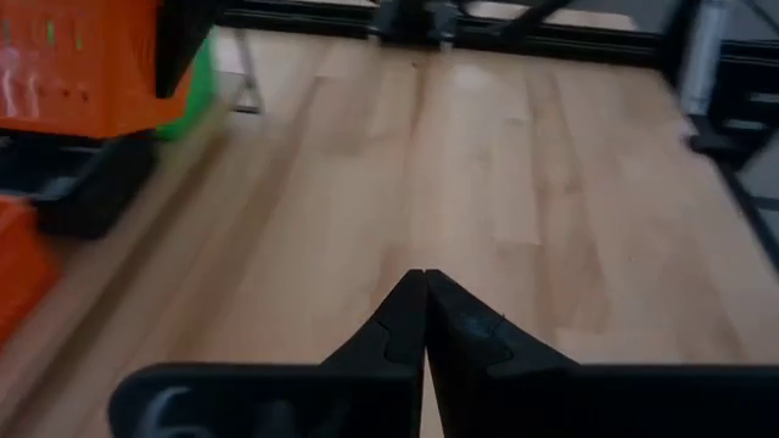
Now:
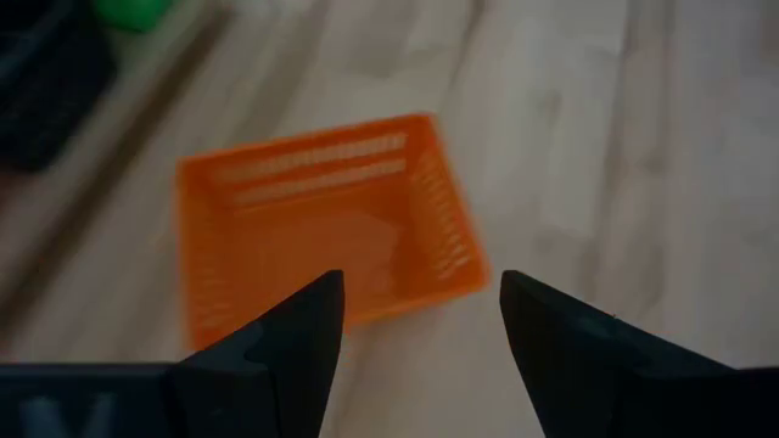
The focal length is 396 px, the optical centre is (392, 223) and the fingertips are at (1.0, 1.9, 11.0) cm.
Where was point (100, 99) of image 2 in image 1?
[144, 186]
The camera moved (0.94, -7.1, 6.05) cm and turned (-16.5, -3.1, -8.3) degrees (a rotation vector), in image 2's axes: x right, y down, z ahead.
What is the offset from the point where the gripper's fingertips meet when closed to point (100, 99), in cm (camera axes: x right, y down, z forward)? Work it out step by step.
In image 1: (144, 186)
Lens distortion: small
Without the rotation = (144, 186) rotated by (16.5, 3.1, 8.3) degrees = (170, 31)
Disparity in x = 170 - 100 = 70 px
Pixels from centre = 170 - 392 = -222 px
Depth = (focal length * move right - pixels from centre * move ahead) / disparity = (396 * 0.94 - (-222) * 6.05) / 70 = (372.24 - (-1343.1)) / 70 = 1715.34 / 70 = 24.5 cm
Right of the camera ≈ -18.4 cm
Down from the camera ≈ -7.8 cm
From the fingertips = (right, down, depth) - fingertips = (-18.4, -7.8, 24.5) - (1.0, 1.9, 11.0) = (-19.4, -9.7, 13.5) cm
Between the fingers? no
